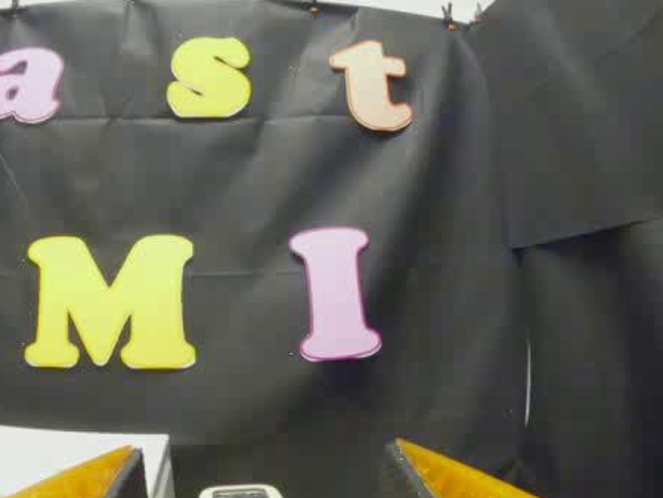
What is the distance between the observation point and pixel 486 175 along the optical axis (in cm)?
114.4

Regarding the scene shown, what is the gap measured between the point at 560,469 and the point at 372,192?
0.813 m

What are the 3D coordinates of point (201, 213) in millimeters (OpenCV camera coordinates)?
(-280, -89, 1004)

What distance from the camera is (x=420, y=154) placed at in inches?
43.88

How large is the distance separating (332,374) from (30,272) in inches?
27.18

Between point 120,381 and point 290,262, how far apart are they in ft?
1.496

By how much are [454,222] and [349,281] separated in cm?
30.6

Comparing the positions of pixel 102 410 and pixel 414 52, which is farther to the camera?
pixel 414 52

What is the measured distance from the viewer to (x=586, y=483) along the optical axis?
0.734m

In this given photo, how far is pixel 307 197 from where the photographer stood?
106.1cm

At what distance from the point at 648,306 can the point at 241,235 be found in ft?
2.697

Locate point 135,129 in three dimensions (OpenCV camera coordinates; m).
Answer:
(-0.448, -0.324, 1.014)

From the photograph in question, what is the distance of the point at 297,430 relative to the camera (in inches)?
36.14

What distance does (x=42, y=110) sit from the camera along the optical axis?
3.031ft

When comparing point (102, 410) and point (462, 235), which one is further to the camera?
point (462, 235)

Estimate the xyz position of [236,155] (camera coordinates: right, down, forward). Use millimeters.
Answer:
(-211, -243, 1055)

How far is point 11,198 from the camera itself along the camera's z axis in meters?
0.869

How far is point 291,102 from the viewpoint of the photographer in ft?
3.688

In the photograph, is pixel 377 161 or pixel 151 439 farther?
pixel 377 161

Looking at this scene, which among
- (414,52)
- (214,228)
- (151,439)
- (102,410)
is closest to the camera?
(151,439)

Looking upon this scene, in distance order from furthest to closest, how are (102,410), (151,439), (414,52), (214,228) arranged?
(414,52), (214,228), (102,410), (151,439)

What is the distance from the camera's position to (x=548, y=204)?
3.143 feet

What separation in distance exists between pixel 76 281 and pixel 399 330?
699 mm
